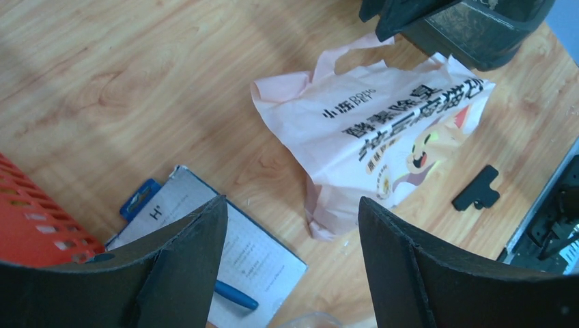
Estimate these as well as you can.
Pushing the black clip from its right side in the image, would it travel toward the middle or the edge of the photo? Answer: the middle
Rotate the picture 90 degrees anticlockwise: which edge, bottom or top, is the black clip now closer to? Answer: top
